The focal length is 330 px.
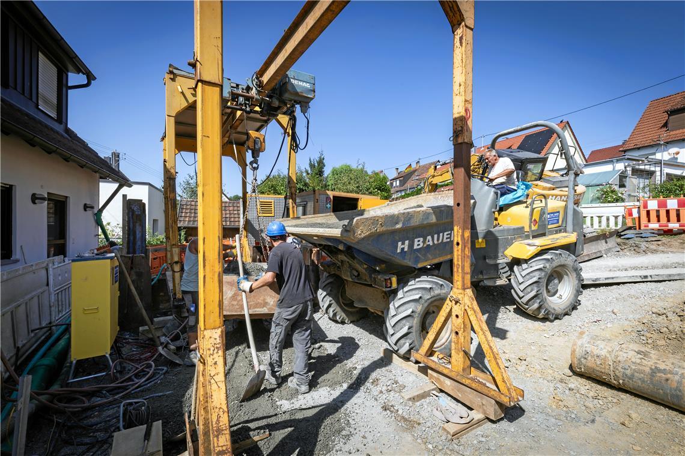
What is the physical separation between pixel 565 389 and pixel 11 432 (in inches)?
200

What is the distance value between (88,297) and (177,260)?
6.62 ft

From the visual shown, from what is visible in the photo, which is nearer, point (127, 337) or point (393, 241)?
point (393, 241)

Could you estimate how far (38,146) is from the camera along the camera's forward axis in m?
5.54

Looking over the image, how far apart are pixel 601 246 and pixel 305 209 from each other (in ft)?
28.0

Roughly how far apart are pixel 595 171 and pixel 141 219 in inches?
934

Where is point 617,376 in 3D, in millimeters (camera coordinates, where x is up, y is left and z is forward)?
(-1447, -2675, 3221)

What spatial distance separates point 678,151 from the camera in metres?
17.9

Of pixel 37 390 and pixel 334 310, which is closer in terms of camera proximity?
pixel 37 390

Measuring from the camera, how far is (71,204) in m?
7.29

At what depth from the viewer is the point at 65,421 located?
10.00ft

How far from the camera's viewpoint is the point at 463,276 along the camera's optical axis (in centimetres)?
303

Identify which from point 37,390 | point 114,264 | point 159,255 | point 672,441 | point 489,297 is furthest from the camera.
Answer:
point 159,255

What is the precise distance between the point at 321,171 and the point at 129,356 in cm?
2160

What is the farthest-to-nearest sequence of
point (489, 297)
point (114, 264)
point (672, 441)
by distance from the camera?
point (489, 297) → point (114, 264) → point (672, 441)

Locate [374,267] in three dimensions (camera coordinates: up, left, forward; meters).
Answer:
(-0.49, -0.38, 4.04)

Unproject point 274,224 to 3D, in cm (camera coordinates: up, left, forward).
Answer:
(5, 81, 392)

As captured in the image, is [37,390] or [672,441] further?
[37,390]

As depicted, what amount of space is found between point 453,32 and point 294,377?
3.89m

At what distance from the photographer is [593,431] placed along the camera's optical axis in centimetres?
279

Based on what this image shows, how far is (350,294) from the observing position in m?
5.00

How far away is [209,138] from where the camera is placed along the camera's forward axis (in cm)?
205

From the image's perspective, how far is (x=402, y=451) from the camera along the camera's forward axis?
2609 mm
